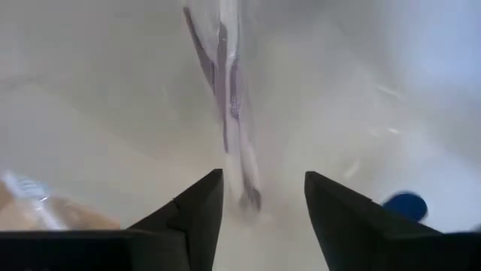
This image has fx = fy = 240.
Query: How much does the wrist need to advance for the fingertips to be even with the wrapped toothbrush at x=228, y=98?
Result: 35 mm
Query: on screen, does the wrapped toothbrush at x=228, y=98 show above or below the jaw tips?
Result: above
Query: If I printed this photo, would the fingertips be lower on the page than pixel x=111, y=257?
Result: no
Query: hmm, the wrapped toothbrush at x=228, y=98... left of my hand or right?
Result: left
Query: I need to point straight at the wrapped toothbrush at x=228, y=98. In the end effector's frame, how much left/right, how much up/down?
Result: left by 18 mm, then up by 30 mm
